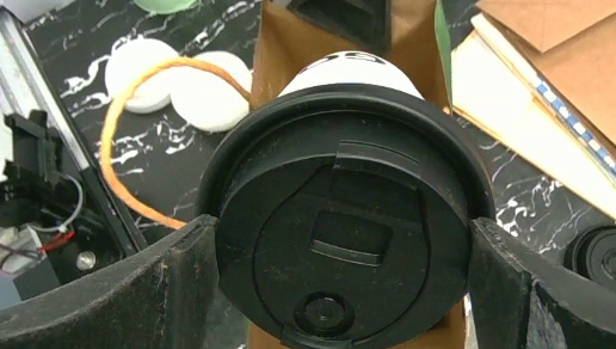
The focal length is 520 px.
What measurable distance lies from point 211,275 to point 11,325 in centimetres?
6.6

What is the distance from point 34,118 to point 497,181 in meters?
0.520

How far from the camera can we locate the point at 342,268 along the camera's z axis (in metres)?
0.143

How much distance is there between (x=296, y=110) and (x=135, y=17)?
0.630 meters

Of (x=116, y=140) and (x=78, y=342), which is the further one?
(x=116, y=140)

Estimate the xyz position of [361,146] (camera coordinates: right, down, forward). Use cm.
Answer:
(1.3, -0.7, 12.6)

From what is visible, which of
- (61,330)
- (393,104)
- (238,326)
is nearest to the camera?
(61,330)

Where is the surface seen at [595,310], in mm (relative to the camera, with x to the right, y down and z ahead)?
(44, 21, 74)

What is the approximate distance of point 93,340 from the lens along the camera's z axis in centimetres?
8.1

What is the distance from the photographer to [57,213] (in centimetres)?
56.6

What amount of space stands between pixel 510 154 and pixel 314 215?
0.474 meters

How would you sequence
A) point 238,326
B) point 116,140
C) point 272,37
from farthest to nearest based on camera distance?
1. point 116,140
2. point 238,326
3. point 272,37

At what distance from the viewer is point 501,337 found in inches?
4.14

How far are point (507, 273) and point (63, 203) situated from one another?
54.5cm

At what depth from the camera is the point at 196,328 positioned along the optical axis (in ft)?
0.418

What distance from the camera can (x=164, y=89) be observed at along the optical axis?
627mm

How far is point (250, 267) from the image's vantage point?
0.147m

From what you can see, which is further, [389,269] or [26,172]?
[26,172]

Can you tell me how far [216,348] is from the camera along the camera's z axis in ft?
1.756

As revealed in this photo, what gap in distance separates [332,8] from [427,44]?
0.065m

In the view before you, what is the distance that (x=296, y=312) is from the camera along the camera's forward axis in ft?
0.508

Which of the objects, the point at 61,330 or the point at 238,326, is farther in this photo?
the point at 238,326

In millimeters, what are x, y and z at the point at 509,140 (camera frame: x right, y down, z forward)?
(224, -38, 553)
